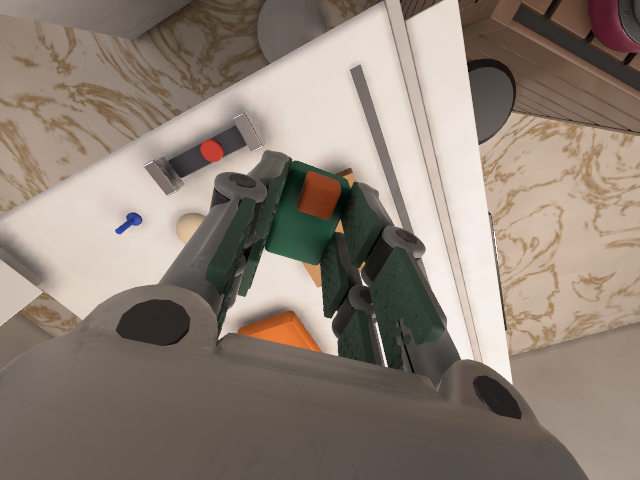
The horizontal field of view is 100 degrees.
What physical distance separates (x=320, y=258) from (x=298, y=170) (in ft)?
0.160

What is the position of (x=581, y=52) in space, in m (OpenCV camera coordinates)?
(0.368, -0.264, 0.382)

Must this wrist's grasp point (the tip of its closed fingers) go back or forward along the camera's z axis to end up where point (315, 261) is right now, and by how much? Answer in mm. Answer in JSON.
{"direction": "forward", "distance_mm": 19}

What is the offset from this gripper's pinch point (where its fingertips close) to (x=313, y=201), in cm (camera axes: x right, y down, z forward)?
(0.4, -1.2, -1.1)

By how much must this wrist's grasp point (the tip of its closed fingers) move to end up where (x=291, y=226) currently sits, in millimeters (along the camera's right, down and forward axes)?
(-8, -2, 8)

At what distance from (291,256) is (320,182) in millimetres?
48

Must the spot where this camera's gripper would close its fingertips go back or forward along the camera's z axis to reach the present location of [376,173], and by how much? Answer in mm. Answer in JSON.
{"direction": "forward", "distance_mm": 305}

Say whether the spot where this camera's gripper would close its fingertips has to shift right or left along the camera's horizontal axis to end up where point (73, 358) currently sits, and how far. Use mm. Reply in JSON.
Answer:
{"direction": "left", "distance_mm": 19}

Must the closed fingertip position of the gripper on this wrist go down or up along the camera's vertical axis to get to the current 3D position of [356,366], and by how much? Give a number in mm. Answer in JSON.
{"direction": "down", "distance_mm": 27}

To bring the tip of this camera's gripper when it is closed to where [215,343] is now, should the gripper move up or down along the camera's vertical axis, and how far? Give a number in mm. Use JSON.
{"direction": "down", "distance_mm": 19}

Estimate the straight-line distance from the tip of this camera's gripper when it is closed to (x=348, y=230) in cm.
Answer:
2.0

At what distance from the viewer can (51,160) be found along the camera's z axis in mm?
1274

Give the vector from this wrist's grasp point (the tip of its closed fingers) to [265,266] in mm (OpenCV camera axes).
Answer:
(-99, 56, 396)

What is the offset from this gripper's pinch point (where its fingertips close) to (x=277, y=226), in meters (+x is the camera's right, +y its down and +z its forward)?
(-0.015, -0.002, 0.008)

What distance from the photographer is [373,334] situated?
3.71 inches

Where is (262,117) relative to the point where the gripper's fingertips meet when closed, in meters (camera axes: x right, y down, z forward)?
(-0.076, -0.170, 0.260)

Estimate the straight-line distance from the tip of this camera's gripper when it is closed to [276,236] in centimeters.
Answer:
1.9

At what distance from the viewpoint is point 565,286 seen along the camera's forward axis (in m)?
1.735

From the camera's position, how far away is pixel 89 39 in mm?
1042

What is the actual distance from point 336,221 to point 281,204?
0.093ft
